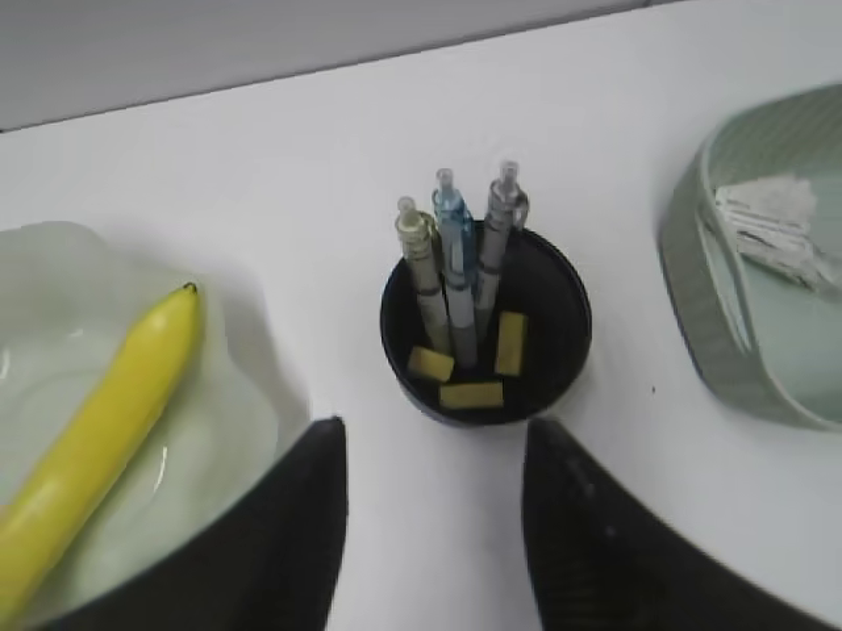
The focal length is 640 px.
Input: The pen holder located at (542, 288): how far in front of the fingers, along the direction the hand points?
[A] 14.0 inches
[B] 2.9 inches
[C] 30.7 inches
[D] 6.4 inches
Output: D
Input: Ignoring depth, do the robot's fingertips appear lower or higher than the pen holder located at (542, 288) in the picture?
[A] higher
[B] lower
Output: B
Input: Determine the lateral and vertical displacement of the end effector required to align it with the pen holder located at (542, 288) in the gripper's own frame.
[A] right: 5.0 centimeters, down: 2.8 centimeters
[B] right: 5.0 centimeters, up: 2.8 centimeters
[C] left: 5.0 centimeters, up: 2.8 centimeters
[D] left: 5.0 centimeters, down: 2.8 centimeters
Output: A
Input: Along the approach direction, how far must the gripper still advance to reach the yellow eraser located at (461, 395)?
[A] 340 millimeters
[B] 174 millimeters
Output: B
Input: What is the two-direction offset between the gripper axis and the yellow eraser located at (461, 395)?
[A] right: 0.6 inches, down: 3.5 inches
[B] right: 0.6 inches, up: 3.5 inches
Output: A
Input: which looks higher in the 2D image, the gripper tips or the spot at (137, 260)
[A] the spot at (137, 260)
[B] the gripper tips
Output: A
